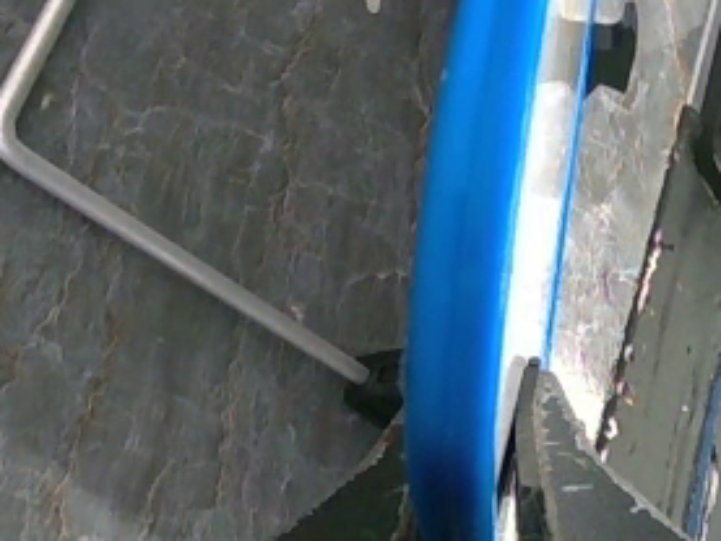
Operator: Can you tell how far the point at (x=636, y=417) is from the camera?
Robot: 35.3 cm
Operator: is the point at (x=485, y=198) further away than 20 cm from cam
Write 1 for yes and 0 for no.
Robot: 0
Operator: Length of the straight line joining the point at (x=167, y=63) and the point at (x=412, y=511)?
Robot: 16.0 cm
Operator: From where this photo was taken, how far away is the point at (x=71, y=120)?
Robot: 21.3 cm
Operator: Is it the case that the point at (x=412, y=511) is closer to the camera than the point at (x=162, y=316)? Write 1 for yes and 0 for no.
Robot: 1
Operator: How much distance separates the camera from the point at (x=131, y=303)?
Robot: 21.4 cm
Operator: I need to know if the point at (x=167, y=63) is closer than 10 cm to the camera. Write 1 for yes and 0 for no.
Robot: 0
